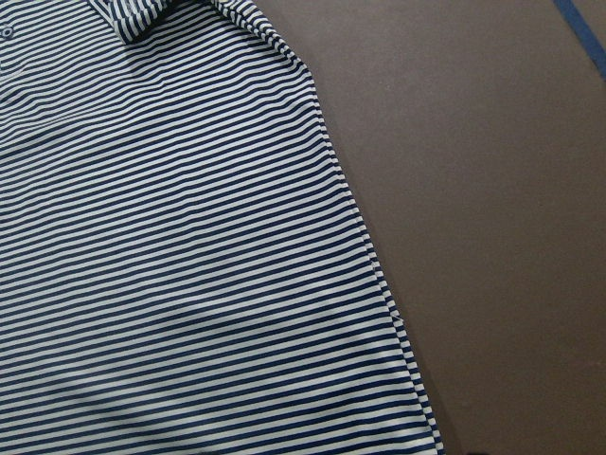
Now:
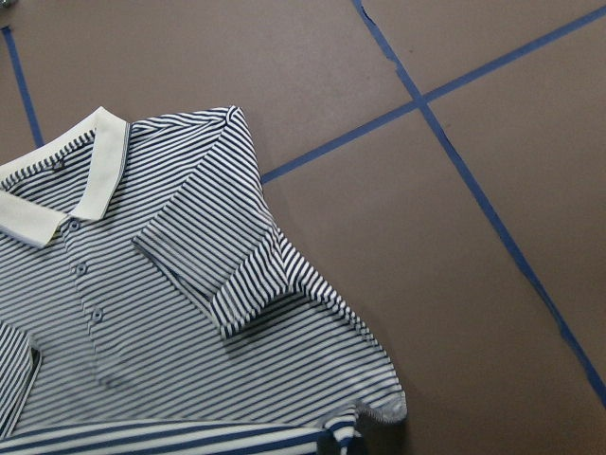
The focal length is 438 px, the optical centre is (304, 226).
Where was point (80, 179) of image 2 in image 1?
out of view
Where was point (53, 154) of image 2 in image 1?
out of view
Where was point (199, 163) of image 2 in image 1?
out of view
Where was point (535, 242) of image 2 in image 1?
out of view
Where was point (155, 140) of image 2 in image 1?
out of view
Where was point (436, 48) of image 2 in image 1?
out of view
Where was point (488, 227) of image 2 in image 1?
[562, 29]
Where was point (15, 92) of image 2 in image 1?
out of view
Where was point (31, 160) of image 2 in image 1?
out of view
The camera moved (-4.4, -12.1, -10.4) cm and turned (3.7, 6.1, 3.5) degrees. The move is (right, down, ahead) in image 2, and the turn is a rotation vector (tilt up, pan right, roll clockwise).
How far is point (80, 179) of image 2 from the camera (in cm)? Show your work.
Match in image 1: out of view, so can't triangulate
Estimated depth: about 48.0 cm
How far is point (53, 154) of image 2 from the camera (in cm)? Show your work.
Match in image 1: out of view, so can't triangulate
Estimated depth: about 49.0 cm
